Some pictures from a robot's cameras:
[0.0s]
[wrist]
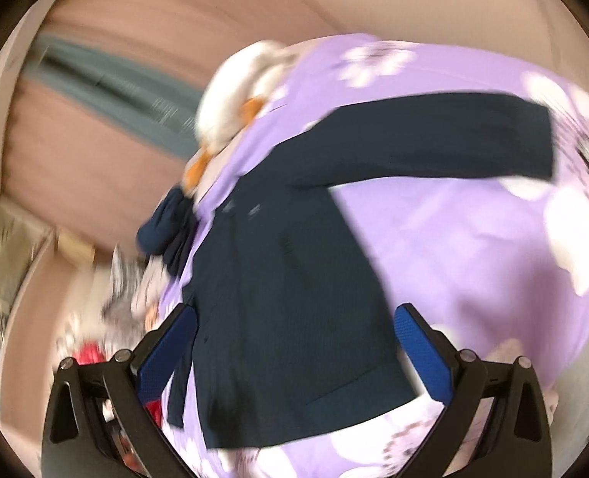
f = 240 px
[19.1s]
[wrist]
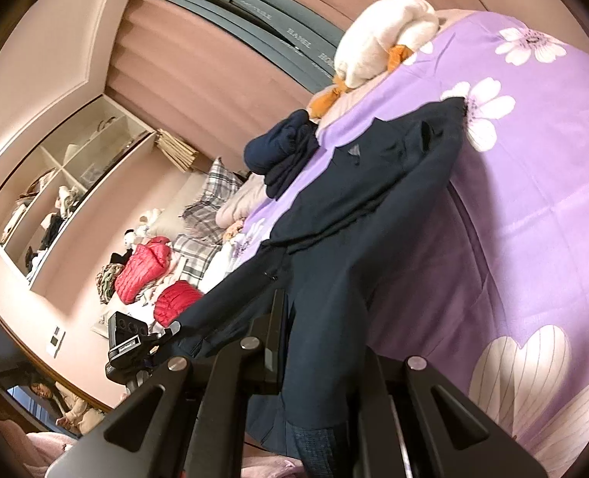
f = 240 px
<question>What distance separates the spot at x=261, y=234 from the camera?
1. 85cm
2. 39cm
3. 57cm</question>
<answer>1</answer>
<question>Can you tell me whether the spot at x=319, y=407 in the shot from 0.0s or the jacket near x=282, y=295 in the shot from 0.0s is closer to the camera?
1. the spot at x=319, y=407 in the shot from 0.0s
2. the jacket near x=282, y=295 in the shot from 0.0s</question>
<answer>1</answer>
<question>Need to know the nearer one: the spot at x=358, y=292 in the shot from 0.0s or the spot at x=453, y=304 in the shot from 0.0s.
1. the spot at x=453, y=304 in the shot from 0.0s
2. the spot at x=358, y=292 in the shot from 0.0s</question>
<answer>1</answer>
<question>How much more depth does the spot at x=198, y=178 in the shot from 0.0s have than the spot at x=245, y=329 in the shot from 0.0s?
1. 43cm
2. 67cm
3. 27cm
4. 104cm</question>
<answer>2</answer>
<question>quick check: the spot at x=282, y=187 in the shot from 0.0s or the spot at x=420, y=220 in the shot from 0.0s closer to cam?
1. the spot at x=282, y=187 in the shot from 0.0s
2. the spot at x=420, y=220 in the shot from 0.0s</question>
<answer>2</answer>
